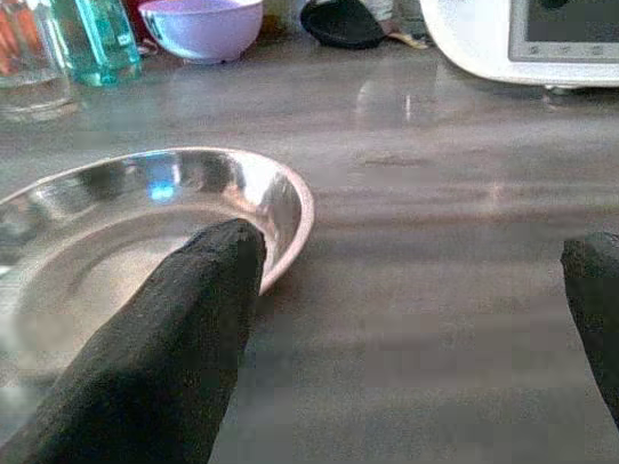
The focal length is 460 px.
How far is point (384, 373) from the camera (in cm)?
15.7
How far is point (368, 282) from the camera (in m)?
0.196
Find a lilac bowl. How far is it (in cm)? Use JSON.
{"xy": [207, 29], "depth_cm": 49.4}
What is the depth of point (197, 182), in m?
0.235
